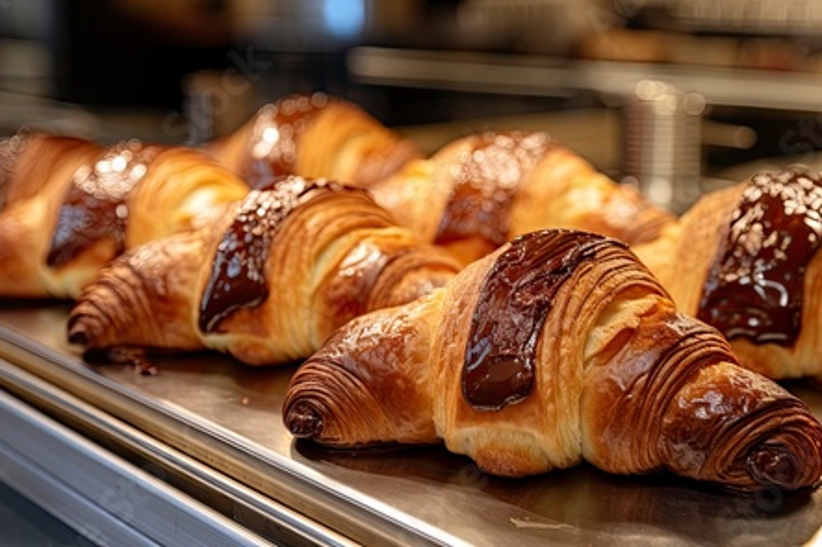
I need the width of the curved croissant located at (557, 375).
A. 0.7 inches
B. 1.3 inches
C. 2.6 inches
D. 0.4 inches

C.

how long the curved croissant located at (557, 375) in real life
A. 5.5 inches
B. 1.4 inches
C. 0.7 inches
D. 2.8 inches

A.

